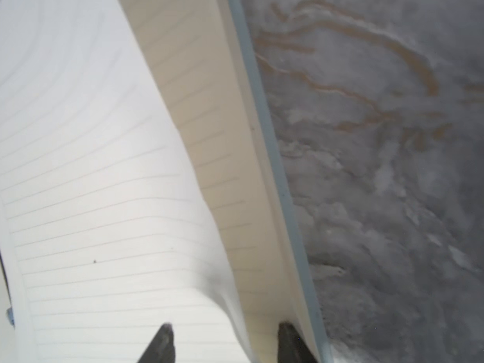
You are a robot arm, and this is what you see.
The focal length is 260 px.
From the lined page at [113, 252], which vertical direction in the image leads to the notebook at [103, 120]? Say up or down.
Up.
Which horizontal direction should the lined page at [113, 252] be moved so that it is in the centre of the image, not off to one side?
Right.
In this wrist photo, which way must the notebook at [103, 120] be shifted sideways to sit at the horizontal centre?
Right.
